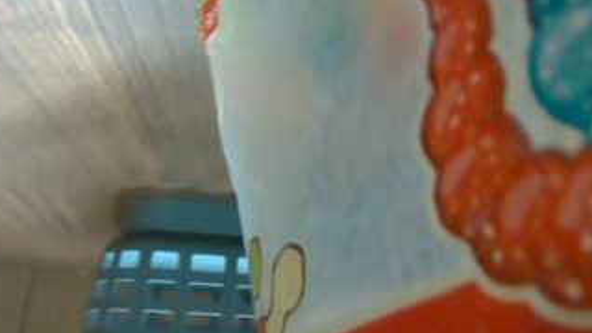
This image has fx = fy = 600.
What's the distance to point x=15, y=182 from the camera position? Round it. 47 cm
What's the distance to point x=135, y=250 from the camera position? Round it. 47 cm
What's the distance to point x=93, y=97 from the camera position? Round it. 32 cm
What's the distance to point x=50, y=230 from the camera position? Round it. 62 cm
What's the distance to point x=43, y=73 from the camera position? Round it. 30 cm
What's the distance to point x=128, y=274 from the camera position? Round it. 46 cm
